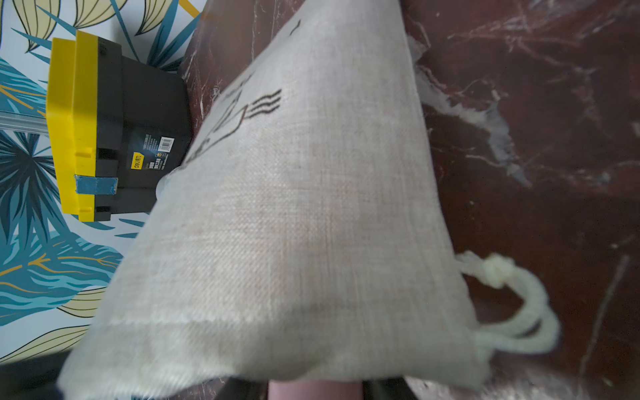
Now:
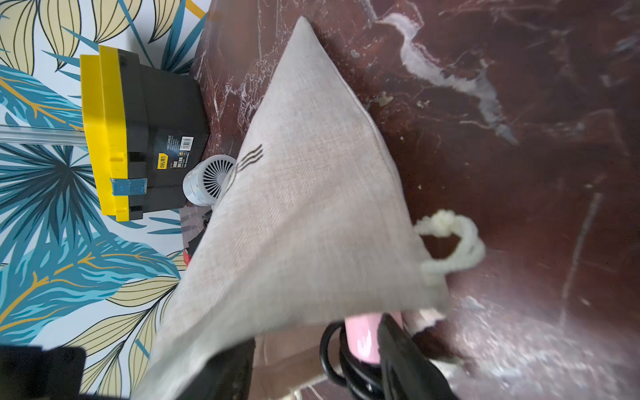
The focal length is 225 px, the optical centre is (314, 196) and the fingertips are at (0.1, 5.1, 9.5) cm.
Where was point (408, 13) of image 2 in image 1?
[414, 33]
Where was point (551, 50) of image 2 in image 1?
[574, 88]
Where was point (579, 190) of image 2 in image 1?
[602, 249]
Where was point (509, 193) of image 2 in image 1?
[520, 241]
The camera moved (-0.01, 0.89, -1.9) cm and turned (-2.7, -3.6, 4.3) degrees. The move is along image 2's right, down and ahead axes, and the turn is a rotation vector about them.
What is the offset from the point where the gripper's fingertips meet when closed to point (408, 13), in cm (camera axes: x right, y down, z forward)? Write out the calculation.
Same point in image 1: (414, 33)
Lens distortion: small
With the camera's turn undone = (414, 33) rotated by (2.7, 3.6, -4.3) degrees = (422, 3)
Shift in x = 422 − 408 = 14 px
Pixels from centre = 422 − 314 = 108 px
Depth = (focal length × move right − pixels from centre × move ahead) ÷ shift = (225 × (-0.01) − 108 × (-1.9)) ÷ 14 = (-2.25 − (-205.2)) ÷ 14 = 202.95 ÷ 14 = 14.5 cm
Right of the camera ≈ 6.1 cm
Down from the camera ≈ -11.0 cm
Offset = (right, down, depth) − fingertips = (6.1, -11.0, 14.5) − (0.1, 5.1, 9.5) = (6.0, -16.1, 5.0) cm
Between the fingers? no
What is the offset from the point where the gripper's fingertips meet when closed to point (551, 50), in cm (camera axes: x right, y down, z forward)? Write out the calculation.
Same point in image 1: (574, 88)
Lens distortion: small
With the camera's turn undone = (574, 88) rotated by (2.7, 3.6, -4.3) degrees = (607, 43)
Shift in x = 607 − 551 = 56 px
Pixels from centre = 607 − 314 = 293 px
Depth = (focal length × move right − pixels from centre × move ahead) ÷ shift = (225 × (-0.01) − 293 × (-1.9)) ÷ 56 = (-2.25 − (-556.7)) ÷ 56 = 554.45 ÷ 56 = 9.9 cm
Right of the camera ≈ 10.5 cm
Down from the camera ≈ -6.0 cm
Offset = (right, down, depth) − fingertips = (10.5, -6.0, 9.9) − (0.1, 5.1, 9.5) = (10.4, -11.1, 0.4) cm
Between the fingers? no
